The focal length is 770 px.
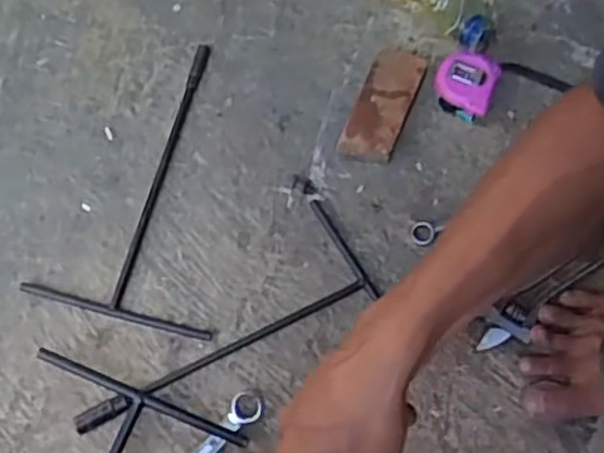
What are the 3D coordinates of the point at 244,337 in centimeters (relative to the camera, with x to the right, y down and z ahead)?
(-5.1, 9.9, 68.4)

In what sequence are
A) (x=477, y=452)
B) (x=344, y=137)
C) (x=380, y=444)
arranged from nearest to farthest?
(x=380, y=444) < (x=477, y=452) < (x=344, y=137)

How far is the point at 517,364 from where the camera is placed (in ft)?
2.192

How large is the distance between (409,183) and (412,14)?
0.582ft

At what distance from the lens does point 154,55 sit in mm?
783

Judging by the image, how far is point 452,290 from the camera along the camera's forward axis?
1.419ft

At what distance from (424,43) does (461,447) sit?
1.284 feet

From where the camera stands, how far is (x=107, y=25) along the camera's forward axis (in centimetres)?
79.2

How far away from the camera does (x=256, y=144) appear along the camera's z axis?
74.9cm

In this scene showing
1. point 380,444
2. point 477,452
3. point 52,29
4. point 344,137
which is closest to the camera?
point 380,444

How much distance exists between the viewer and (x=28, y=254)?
0.717m

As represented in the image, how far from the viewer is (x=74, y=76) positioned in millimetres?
780

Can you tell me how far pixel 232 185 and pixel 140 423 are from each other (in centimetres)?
23.1

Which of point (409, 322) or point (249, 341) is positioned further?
point (249, 341)

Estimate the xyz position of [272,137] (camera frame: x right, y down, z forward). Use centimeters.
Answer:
(-2.9, -8.6, 74.9)

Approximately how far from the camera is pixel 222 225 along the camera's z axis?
721 mm

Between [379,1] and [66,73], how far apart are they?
326 millimetres

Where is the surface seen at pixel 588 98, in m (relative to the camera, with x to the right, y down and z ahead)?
(0.163, -0.073, 0.439)

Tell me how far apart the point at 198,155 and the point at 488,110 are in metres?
0.283

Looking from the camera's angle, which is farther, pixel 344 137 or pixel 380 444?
pixel 344 137

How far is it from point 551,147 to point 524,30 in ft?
1.250

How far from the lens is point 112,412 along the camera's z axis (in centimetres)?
66.0

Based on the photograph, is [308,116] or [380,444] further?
[308,116]
